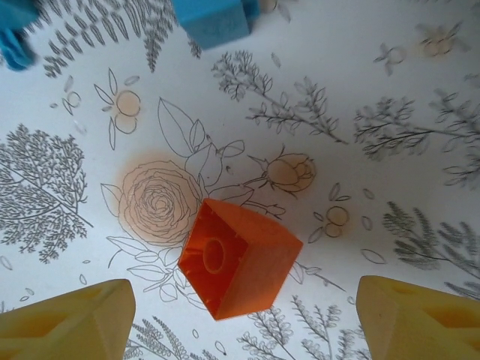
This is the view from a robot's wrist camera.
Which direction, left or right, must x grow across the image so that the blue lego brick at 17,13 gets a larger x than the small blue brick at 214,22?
left

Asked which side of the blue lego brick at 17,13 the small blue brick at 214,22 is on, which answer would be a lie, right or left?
left

